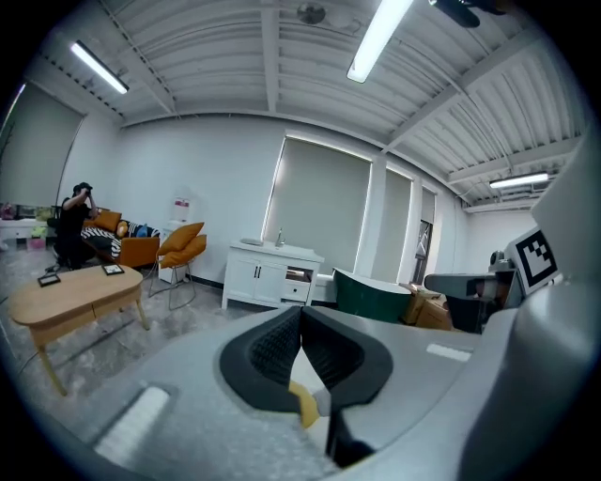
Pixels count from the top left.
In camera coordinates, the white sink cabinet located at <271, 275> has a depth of 143.8 cm.
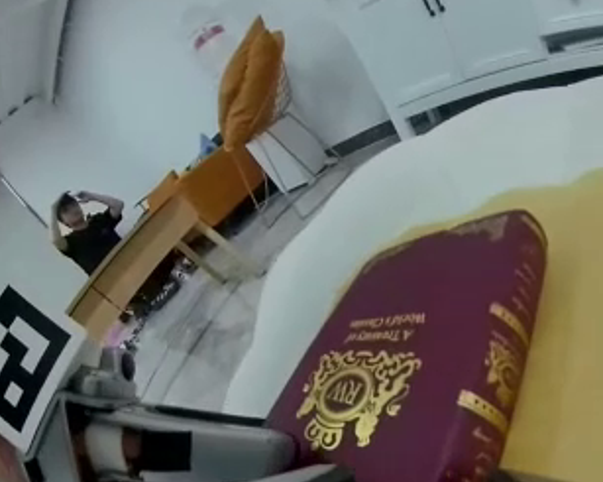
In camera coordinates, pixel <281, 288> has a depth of 47.2 cm.
